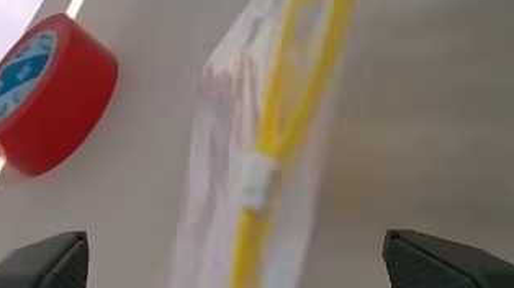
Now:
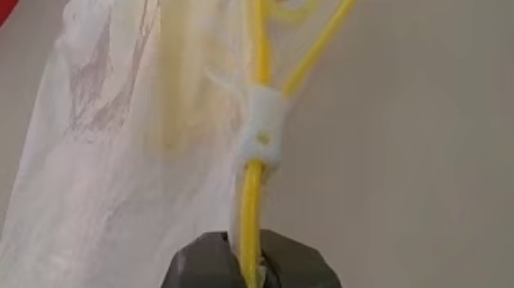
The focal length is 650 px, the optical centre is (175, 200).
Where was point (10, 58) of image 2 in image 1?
[85, 177]
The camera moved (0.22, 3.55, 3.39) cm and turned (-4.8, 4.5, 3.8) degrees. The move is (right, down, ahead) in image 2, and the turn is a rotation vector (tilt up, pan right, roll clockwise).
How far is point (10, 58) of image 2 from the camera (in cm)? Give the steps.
Match in image 1: (85, 177)
Lens distortion: small
With the camera's turn undone = (85, 177) rotated by (4.8, -4.5, -3.8) degrees = (28, 129)
Parallax in y = 129 - 58 = 71 px
Pixels from centre = 129 - 200 = -71 px
Depth = (focal length * move down - pixels from centre * move ahead) / parallax = (650 * 3.55 - (-71) * 3.39) / 71 = (2307.5 - (-240.69)) / 71 = 2548.19 / 71 = 35.9 cm
